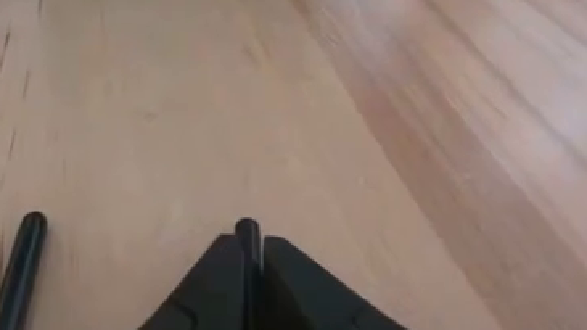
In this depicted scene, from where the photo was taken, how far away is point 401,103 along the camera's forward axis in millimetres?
173

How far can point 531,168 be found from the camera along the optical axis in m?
0.158

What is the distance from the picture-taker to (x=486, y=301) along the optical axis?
0.124 meters

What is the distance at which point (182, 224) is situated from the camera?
128mm

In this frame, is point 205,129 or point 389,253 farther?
point 205,129

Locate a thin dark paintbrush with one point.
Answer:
(246, 235)

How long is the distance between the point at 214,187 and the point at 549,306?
0.270ft

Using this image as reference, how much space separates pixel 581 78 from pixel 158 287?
6.28 inches

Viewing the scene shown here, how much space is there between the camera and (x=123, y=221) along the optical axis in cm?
12.6

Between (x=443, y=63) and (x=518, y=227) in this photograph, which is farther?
(x=443, y=63)

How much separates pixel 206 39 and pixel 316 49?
39 millimetres

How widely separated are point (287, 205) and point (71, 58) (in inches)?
3.70

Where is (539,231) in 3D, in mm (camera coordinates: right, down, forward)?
(61, 17, 142)

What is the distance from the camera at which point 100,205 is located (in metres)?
0.129

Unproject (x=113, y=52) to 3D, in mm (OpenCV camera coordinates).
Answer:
(-63, -39, 175)

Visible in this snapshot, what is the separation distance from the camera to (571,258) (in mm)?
137

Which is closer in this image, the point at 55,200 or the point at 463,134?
the point at 55,200

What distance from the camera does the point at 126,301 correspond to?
111 mm
